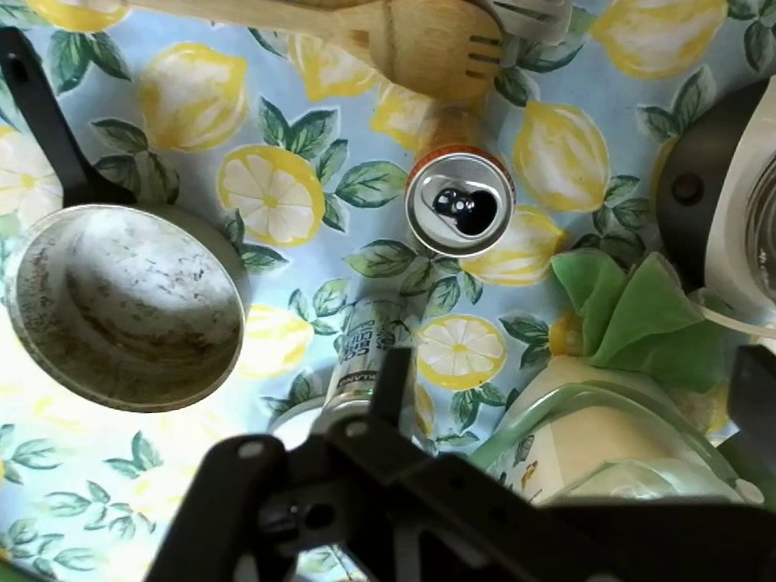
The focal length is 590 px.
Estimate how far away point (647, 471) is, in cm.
31.1
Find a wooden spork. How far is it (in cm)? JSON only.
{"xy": [430, 41], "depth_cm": 39.7}
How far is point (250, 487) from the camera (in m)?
0.098
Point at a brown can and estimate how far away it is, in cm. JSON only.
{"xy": [458, 195], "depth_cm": 29.2}
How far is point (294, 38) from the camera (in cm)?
39.7
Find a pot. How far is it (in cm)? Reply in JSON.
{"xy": [124, 273], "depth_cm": 46.1}
